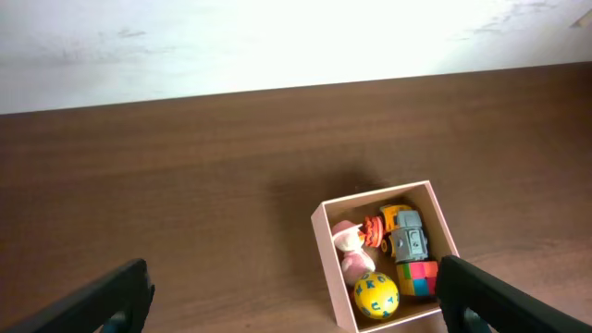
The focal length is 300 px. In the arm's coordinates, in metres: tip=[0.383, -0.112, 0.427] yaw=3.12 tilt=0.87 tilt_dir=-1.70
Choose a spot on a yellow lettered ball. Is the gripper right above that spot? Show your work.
Yellow lettered ball: at (375, 288)
Where the gripper would land: (264, 291)
Offset right in the picture ≈ 0.156 m
Offset up in the picture ≈ 0.003 m
Picture right, in the arm's axes = (cos(yaw), sin(yaw)) = (cos(3.12), sin(3.12)) = (-1.000, 0.022)
Picture up, in the arm's axes = (-sin(yaw), cos(yaw)) = (-0.022, -1.000)
Move = offset right · picture right + offset up · picture up = 0.156 · (-1.000, 0.022) + 0.003 · (-0.022, -1.000) = (-0.156, 0.000) m
Goal = tip + move = (0.383, -0.112) + (-0.156, 0.000) = (0.227, -0.112) m
Distance to move = √((-0.156)² + 0.000²) = 0.156 m
Lined up (within 0.02 m)? 0.156 ≥ 0.02, so no
